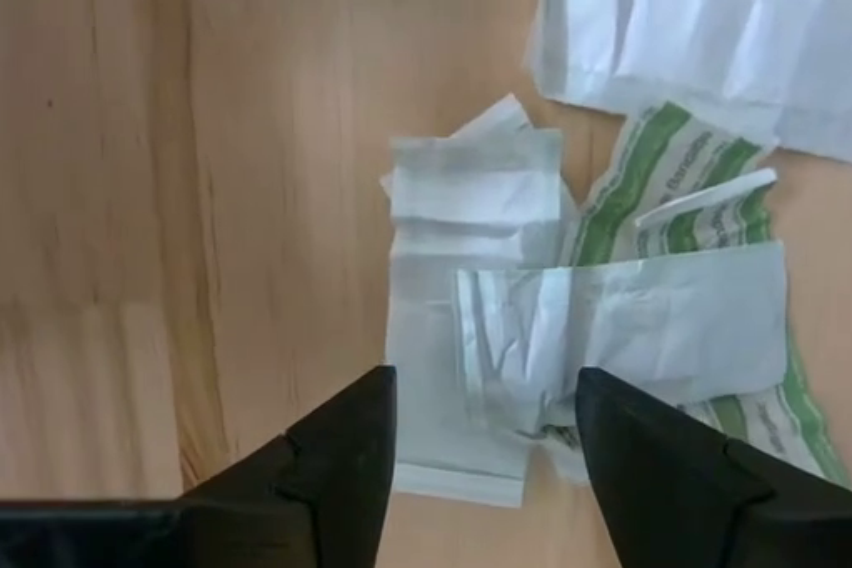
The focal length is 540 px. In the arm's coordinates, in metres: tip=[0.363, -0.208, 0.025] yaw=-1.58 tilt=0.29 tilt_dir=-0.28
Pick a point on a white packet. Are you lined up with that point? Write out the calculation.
White packet: at (477, 375)
Going straight down, the gripper lands at: (487, 394)
Offset right in the image ≈ -0.002 m
Offset up in the image ≈ 0.004 m
Image right, in the arm's axes = (cos(yaw), sin(yaw)) = (cos(-1.58), sin(-1.58)) = (-0.009, -1.000)
Image up, in the arm's axes = (-sin(yaw), cos(yaw)) = (1.000, -0.009)
Move = offset right × image right + offset up × image up = -0.002 × (-0.009, -1.000) + 0.004 × (1.000, -0.009) = (0.004, 0.002) m
New position = tip + move = (0.363, -0.208) + (0.004, 0.002) = (0.367, -0.206) m
Length of the move = √(0.004² + 0.002²) = 0.004 m
Lined up (within 0.02 m)? 0.004 < 0.02, so yes
